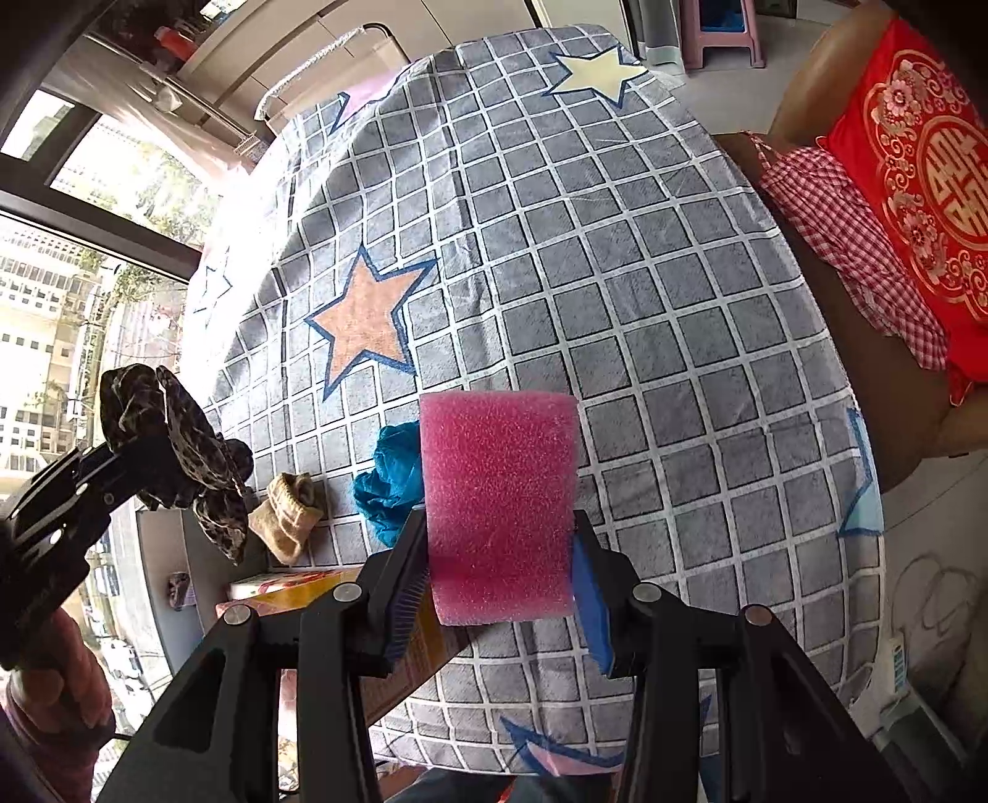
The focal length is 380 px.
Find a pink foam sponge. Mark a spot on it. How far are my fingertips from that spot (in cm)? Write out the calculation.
Where the fingertips would meet: at (501, 527), depth ≈ 12.9 cm
Pink foam sponge: at (499, 456), depth ≈ 10.0 cm
Ahead = object depth - fingertip depth = 10.0 - 12.9 = -2.9 cm
Right of the fingertips ≈ -0.1 cm
Down from the fingertips ≈ -2.8 cm
Total distance = √(ahead² + right² + down²) = √((-2.9)² + (-0.1)² + (-2.8)²) = 4.0 cm
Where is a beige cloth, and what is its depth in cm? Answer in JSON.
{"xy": [286, 517], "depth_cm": 28.0}
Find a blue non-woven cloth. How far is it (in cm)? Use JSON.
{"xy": [386, 495], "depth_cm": 23.8}
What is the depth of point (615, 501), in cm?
22.9
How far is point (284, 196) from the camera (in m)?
0.387
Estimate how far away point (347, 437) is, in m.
0.313
